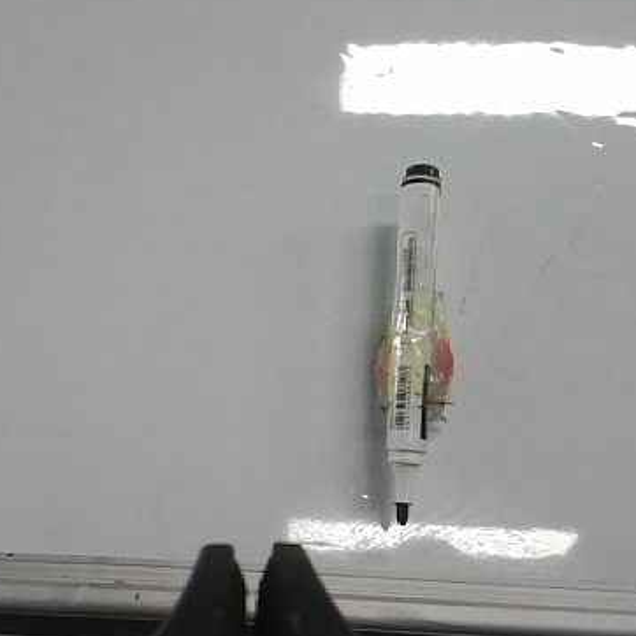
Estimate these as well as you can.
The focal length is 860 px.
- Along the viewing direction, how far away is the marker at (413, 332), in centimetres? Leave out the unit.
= 32
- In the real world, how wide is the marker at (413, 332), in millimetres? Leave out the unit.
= 16
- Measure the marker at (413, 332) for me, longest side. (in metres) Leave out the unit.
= 0.14
